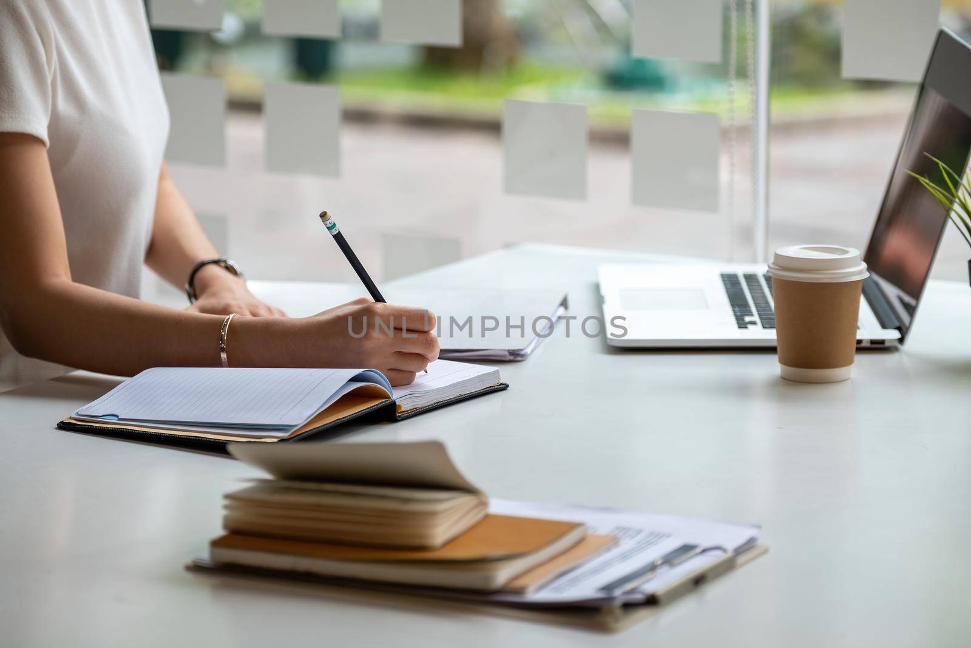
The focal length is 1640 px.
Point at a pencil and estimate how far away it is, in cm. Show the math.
Location: (352, 259)
Edges: (320, 212), (427, 371)
Size in pixels = √((427 − 320)² + (371 − 212)²) = 192 px
Actual size ≈ 15.4 cm
Depth = focal length × actual size / size in pixels = 1640 × 15.4 / 192 = 131.5 cm
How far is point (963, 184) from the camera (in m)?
1.404
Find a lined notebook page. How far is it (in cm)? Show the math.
Location: (223, 396)
Edges: (75, 414), (378, 382)
Size in pixels = √((378 − 75)² + (414 − 382)²) = 305 px
Actual size ≈ 22.3 cm
Depth = focal length × actual size / size in pixels = 1640 × 22.3 / 305 = 119.9 cm
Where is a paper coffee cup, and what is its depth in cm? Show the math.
Location: (817, 310)
Edges: (815, 382), (818, 245)
Size in pixels = √((818 − 815)² + (382 − 245)²) = 137 px
Actual size ≈ 10.9 cm
Depth = focal length × actual size / size in pixels = 1640 × 10.9 / 137 = 130.5 cm
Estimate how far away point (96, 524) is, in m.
1.038
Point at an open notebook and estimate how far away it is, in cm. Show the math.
Location: (267, 399)
Edges: (61, 422), (504, 384)
Size in pixels = √((504 − 61)² + (422 − 384)²) = 445 px
Actual size ≈ 32.5 cm
Depth = focal length × actual size / size in pixels = 1640 × 32.5 / 445 = 119.8 cm
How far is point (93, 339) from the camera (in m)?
1.333
